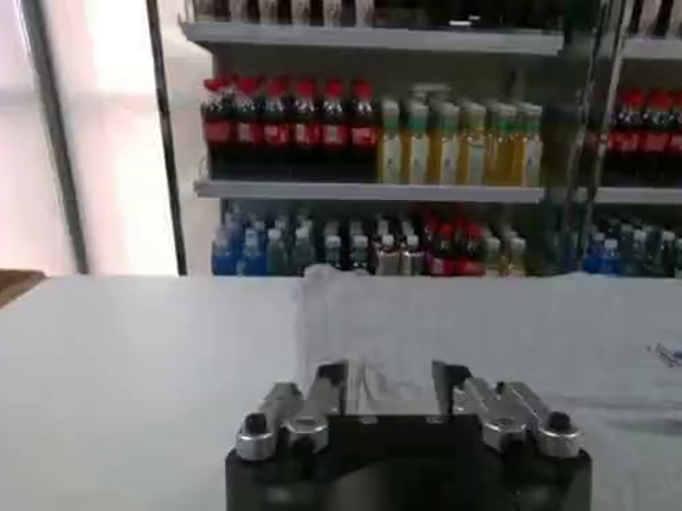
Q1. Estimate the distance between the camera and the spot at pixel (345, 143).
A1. I'd say 113.7 centimeters.

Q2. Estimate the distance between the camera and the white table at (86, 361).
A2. I'd say 31.5 centimeters.

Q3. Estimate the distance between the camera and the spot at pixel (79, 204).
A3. I'd say 179.6 centimeters.

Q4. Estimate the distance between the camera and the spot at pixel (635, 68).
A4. I'd say 134.3 centimeters.

